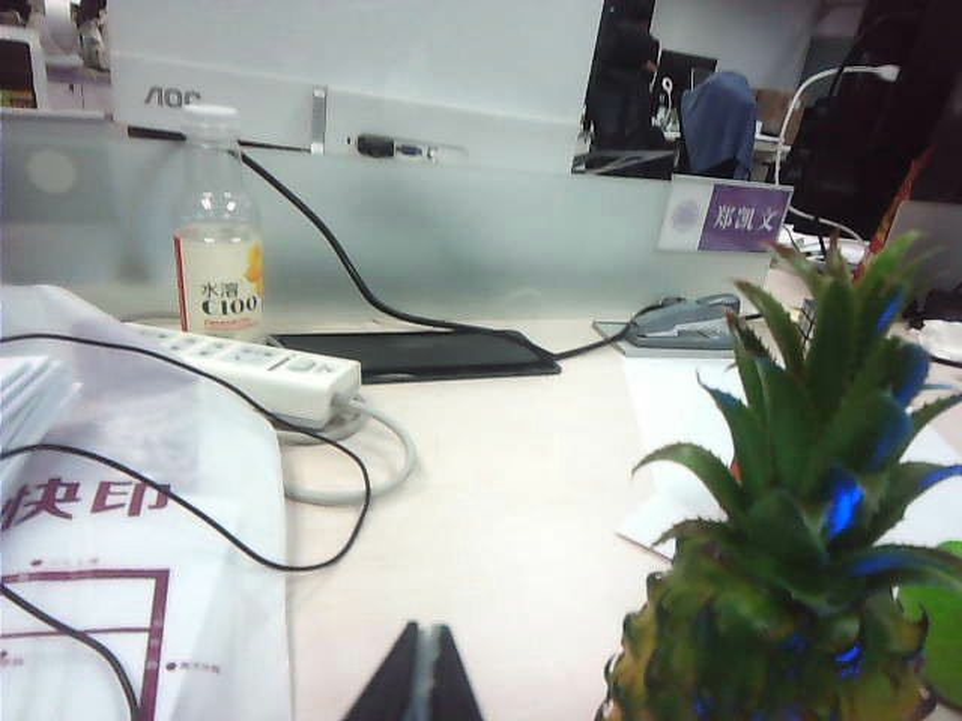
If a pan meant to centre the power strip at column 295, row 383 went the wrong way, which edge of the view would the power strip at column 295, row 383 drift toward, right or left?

left

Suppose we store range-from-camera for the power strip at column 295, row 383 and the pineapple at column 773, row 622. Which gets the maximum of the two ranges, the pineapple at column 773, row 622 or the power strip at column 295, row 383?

the power strip

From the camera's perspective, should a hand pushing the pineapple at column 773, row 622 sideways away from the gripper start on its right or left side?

left

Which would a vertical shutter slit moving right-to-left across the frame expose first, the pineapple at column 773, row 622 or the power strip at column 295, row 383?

the pineapple

